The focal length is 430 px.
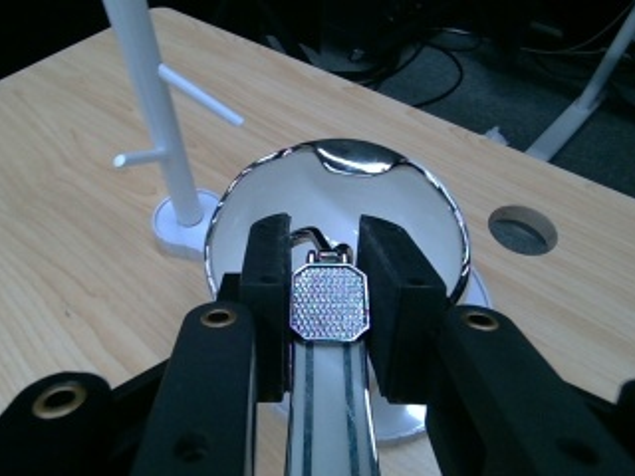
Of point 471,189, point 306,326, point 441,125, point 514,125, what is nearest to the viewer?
point 306,326

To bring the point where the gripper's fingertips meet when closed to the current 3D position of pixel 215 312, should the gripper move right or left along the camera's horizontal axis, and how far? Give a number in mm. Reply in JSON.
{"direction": "left", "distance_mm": 19}

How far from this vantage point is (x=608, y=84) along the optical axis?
5.016 ft

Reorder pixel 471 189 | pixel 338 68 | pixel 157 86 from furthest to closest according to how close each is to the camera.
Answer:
pixel 338 68, pixel 471 189, pixel 157 86

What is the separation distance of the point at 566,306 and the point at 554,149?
1.196 metres

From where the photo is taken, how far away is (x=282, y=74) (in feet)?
1.547

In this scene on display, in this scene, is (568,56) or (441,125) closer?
(441,125)

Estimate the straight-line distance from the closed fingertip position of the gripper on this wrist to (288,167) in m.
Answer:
0.137

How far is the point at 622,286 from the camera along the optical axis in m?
0.310

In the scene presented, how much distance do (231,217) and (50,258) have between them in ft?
0.585

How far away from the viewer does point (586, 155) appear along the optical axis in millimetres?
1347

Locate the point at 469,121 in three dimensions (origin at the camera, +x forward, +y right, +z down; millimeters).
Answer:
(1425, 487, -375)

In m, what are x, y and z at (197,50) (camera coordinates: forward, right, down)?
(0.503, -0.143, -0.224)

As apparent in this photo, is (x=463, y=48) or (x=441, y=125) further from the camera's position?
(x=463, y=48)

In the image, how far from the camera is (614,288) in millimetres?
309

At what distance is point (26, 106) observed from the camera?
0.437 metres

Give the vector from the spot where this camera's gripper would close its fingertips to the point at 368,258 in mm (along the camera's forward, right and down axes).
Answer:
(-15, 10, -2)

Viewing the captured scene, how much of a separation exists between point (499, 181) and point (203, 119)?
280 millimetres

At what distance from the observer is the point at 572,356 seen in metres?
0.278

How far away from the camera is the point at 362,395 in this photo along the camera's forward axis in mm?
79

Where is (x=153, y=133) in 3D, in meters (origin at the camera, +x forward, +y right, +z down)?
(0.255, -0.100, -0.063)

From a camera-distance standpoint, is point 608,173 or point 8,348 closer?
point 8,348

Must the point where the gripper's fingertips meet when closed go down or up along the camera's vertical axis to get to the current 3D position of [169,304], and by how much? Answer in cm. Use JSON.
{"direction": "down", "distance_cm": 4.0}

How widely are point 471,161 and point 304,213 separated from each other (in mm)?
188

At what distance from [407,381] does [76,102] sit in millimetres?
484

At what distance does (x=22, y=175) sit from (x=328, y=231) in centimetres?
29.5

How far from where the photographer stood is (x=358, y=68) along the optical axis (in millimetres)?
1601
